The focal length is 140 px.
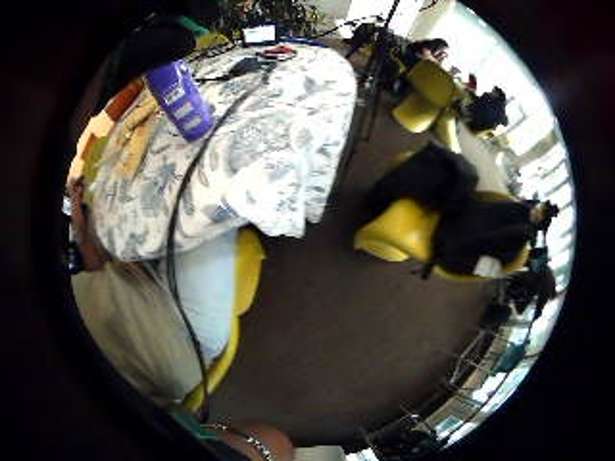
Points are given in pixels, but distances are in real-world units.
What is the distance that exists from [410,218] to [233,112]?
66.6cm

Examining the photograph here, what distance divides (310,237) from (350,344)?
859 mm

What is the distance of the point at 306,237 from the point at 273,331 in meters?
0.755

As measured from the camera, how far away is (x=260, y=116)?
16.9 centimetres

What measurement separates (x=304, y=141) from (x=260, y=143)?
56 millimetres

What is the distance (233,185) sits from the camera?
0.492 feet

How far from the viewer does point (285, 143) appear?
0.165 metres

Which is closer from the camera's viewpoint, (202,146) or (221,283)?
(202,146)

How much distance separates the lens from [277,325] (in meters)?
0.892

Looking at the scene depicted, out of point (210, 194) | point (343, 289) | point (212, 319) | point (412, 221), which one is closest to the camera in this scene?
point (210, 194)

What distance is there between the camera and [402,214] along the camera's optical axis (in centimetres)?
55.6

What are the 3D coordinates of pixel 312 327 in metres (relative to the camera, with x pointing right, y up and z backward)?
(0.001, -0.740, -0.875)

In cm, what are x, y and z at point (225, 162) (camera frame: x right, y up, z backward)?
(-10.6, 7.4, -15.3)

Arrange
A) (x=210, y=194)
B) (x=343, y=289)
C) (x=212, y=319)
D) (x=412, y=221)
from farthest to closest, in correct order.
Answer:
(x=343, y=289) → (x=412, y=221) → (x=212, y=319) → (x=210, y=194)

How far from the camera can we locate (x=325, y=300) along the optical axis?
3.052ft

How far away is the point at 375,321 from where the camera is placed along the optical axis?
2.795 ft

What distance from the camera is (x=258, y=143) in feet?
0.532

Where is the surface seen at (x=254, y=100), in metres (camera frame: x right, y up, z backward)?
(-0.091, 0.192, -0.174)

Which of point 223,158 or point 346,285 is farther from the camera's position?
point 346,285

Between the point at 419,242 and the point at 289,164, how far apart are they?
1.901 ft

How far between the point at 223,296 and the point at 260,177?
12.41 inches

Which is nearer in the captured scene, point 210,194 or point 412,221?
point 210,194

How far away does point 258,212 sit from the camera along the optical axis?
17.8cm
